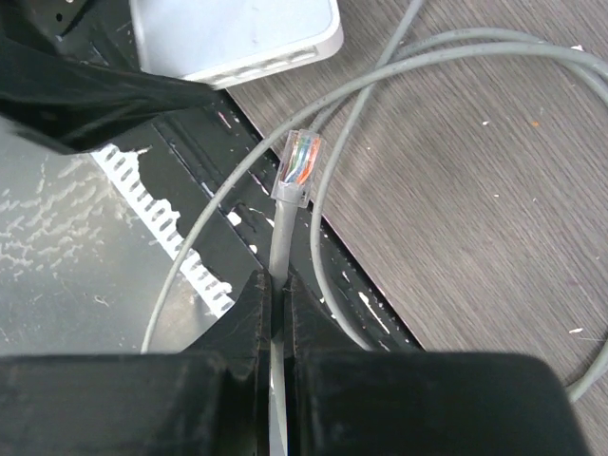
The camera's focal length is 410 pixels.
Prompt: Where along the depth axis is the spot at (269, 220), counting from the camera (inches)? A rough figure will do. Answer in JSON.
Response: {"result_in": 13}

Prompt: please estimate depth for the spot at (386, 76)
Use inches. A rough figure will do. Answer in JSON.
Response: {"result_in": 11}

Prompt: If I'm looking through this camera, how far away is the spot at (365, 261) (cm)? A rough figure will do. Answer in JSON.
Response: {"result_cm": 32}

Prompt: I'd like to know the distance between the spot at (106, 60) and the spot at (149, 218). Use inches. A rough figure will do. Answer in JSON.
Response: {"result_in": 5}

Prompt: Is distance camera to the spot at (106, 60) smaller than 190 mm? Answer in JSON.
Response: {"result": false}

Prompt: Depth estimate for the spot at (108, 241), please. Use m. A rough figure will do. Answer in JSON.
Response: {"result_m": 0.37}

